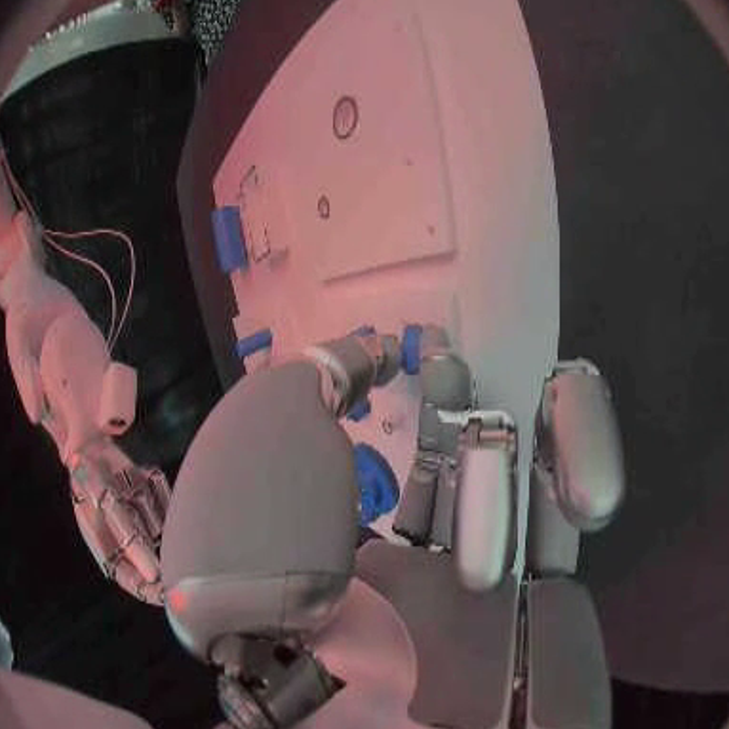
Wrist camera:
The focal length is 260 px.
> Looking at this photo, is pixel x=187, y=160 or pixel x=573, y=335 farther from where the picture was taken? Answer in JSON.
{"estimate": "pixel x=187, y=160"}
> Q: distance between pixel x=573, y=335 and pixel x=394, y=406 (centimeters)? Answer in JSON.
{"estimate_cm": 12}
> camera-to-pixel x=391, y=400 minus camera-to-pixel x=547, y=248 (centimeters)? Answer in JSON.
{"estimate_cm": 10}
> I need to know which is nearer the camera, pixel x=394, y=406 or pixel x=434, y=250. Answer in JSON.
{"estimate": "pixel x=434, y=250"}
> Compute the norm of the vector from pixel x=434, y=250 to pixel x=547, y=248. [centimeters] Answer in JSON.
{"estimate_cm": 5}
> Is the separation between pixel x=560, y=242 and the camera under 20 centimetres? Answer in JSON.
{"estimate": true}
